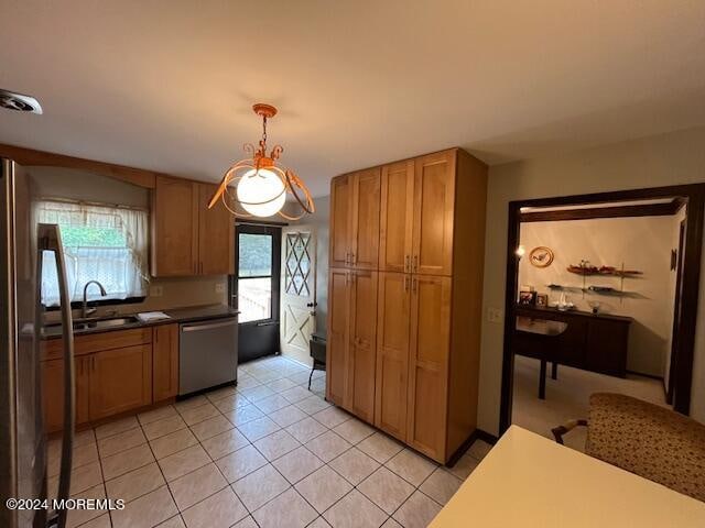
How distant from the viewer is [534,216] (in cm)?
467

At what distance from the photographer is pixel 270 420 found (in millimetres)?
2793

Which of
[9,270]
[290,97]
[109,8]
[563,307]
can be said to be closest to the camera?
[9,270]

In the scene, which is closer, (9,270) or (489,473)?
(9,270)

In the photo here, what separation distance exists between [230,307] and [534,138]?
3.78 m

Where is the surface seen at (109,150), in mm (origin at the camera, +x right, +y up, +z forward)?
(-2022, 949, 2447)

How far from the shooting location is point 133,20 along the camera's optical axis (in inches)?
41.6

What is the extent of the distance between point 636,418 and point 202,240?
3847 millimetres

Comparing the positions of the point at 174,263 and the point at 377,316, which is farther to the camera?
the point at 174,263

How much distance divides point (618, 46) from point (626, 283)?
178 inches

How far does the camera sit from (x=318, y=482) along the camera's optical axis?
2.06 m

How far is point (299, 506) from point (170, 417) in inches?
66.6

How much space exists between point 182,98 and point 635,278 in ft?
18.9

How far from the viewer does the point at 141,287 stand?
3.22 meters

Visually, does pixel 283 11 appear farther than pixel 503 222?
No

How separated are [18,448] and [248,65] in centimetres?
145

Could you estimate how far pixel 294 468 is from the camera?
2189 millimetres

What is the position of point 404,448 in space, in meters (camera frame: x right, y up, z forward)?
(0.44, -1.55, 2.46)

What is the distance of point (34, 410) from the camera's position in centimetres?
79

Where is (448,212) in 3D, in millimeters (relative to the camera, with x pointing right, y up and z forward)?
(707, 376, 2156)

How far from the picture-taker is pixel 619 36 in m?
1.07

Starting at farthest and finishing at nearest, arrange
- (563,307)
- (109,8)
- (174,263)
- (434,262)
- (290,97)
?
(563,307), (174,263), (434,262), (290,97), (109,8)

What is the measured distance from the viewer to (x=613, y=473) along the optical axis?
1.19m
